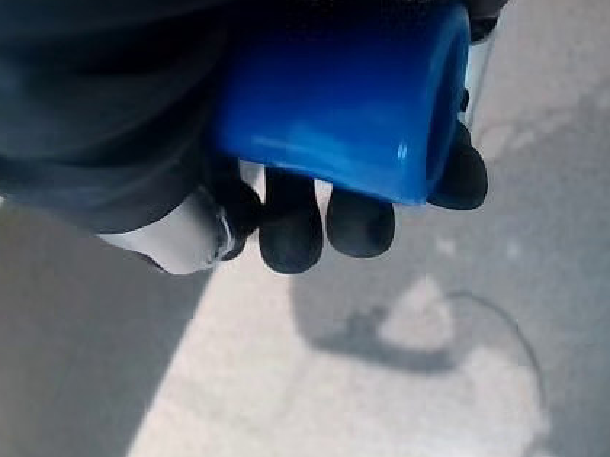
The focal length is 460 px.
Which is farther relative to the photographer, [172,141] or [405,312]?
[405,312]

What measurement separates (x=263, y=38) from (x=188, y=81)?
0.092ft

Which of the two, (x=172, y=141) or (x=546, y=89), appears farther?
(x=546, y=89)

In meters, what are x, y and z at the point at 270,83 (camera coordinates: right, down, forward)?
(-0.006, -0.026, 0.081)

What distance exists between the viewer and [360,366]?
432 mm

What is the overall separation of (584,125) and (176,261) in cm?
47.2

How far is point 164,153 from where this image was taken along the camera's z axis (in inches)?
2.60

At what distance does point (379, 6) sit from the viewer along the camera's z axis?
7.9 centimetres

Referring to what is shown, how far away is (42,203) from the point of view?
6.5cm

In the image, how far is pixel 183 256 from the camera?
0.096m

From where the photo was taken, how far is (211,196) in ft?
0.308

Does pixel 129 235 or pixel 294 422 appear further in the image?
pixel 294 422

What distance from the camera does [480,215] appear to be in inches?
17.49

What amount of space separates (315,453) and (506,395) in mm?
177

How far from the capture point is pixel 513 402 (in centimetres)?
39.6

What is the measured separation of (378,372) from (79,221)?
393 mm

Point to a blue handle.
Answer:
(347, 116)

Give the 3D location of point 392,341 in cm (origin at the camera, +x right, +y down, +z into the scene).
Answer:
(8.3, 10.7, 43.2)
